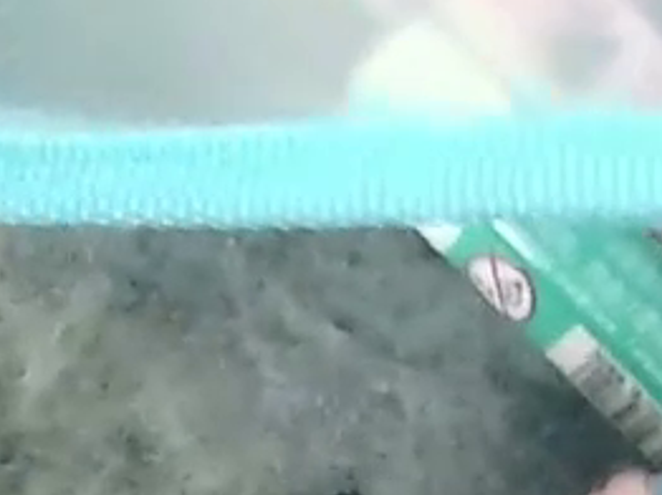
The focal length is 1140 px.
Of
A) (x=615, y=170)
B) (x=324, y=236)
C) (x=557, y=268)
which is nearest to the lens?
(x=615, y=170)

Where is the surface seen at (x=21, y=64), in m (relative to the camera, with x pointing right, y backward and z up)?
(-0.040, -0.158, 0.024)

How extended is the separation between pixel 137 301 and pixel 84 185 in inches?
1.25

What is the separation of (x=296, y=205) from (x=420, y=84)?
0.035 m

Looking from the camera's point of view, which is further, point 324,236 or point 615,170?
point 324,236

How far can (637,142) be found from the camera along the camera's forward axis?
11.2 cm

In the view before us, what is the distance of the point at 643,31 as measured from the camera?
0.143 metres

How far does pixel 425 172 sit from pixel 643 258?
1.26 inches

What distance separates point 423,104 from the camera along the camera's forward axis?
0.147 meters

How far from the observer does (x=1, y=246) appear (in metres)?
0.162

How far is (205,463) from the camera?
0.156 metres

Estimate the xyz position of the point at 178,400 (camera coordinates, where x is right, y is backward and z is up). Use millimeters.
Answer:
(-21, -157, -21)

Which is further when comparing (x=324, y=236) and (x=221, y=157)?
(x=324, y=236)

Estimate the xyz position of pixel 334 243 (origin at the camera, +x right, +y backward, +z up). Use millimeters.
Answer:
(1, -154, 0)

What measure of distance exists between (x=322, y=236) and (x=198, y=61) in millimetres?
27

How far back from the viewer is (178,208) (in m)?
0.126

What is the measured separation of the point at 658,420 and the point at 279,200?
2.08 inches

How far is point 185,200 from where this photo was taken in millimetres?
125

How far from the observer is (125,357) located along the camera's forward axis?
15.9 centimetres

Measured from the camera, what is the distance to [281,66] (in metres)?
0.152

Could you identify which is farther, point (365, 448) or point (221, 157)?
point (365, 448)

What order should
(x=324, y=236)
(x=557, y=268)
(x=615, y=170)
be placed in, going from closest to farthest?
(x=615, y=170)
(x=557, y=268)
(x=324, y=236)

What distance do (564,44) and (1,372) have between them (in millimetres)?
88
